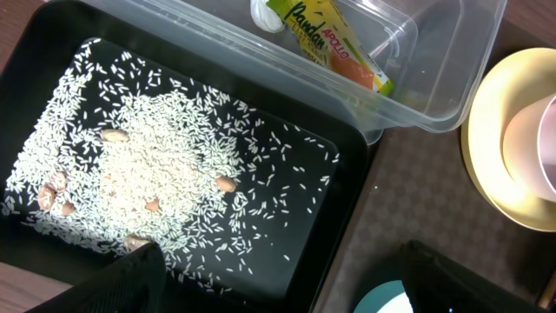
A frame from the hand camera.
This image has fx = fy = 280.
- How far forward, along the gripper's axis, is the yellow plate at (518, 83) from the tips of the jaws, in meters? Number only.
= 0.229
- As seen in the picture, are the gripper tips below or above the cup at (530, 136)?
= Below.
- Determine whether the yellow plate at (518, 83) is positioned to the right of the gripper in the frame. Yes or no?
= Yes.
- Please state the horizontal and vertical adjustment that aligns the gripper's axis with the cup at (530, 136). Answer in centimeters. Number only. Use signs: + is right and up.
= 22.9, -2.3
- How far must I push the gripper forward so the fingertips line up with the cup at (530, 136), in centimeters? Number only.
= 16.7
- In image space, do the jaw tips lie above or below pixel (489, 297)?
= Above.
